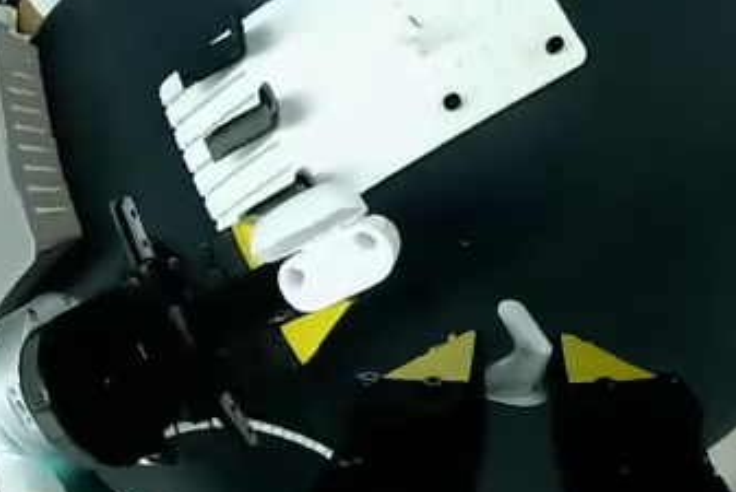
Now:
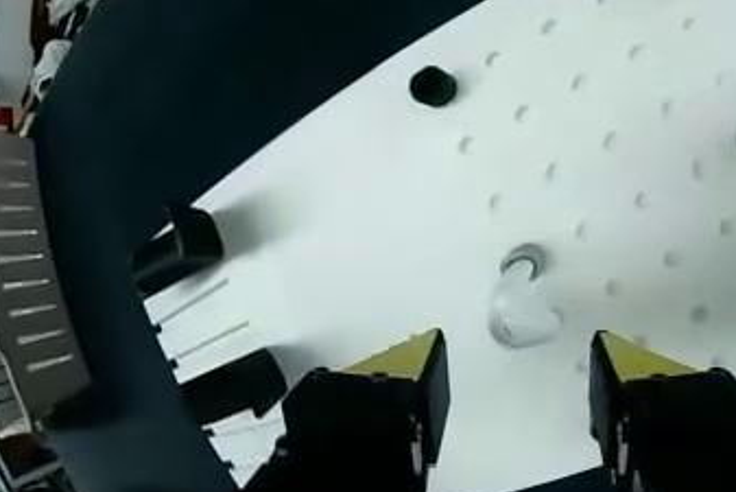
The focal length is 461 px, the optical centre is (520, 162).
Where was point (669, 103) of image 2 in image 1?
out of view
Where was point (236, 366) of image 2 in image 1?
[255, 105]
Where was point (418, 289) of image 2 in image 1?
[361, 48]
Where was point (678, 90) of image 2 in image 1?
out of view
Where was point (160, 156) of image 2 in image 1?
[194, 16]
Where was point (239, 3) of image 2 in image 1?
out of view
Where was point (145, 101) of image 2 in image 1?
out of view
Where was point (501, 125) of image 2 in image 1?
out of view
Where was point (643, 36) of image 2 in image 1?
out of view
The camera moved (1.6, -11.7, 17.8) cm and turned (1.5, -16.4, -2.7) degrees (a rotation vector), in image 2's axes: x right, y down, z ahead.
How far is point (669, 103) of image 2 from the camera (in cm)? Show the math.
Match in image 1: out of view, so can't triangulate
Depth ≈ 13.3 cm
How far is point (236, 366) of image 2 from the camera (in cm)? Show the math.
Match in image 1: (255, 105)
Lens distortion: too large to triangulate
Depth ≈ 14.2 cm
